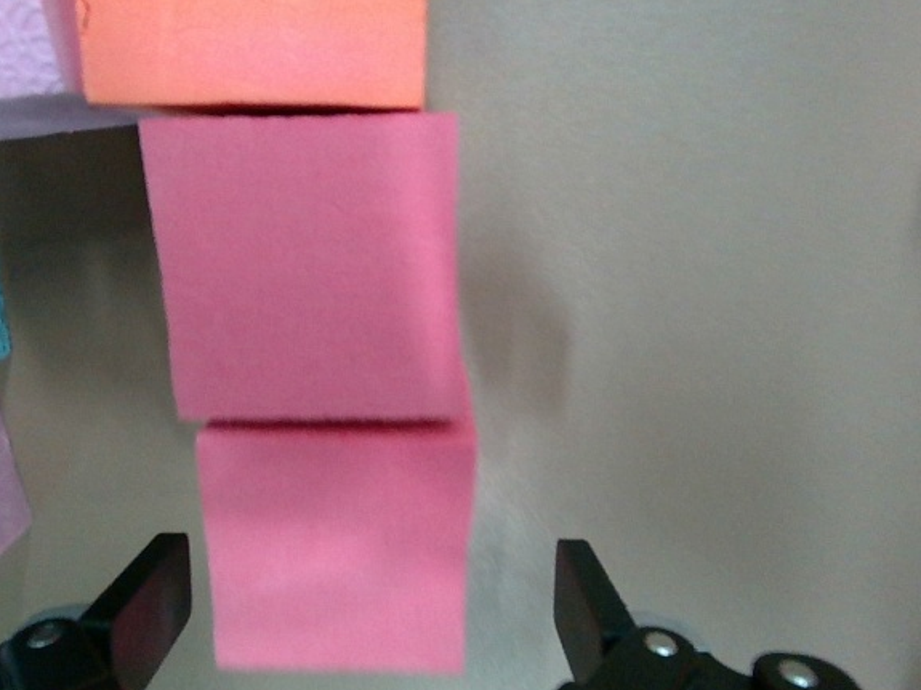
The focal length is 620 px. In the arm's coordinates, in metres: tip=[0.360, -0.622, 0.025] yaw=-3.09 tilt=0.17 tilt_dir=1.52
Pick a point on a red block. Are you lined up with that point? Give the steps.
Red block: at (337, 548)
Spot straight below the gripper: (374, 571)
Gap right in the image ~ -0.006 m
Gap up in the image ~ 0.023 m
Image right, in the arm's axes = (cos(yaw), sin(yaw)) = (cos(-3.09), sin(-3.09)) = (-0.999, -0.052)
Image up, in the arm's axes = (-sin(yaw), cos(yaw)) = (0.052, -0.999)
Move = gap right * image right + gap up * image up = -0.006 * (-0.999, -0.052) + 0.023 * (0.052, -0.999) = (0.007, -0.023) m
Goal = tip + move = (0.360, -0.622) + (0.007, -0.023) = (0.367, -0.645) m
Length of the move = sqrt(0.007**2 + (-0.023)**2) = 0.024 m
Lined up (within 0.02 m)? 0.024 >= 0.02, so no
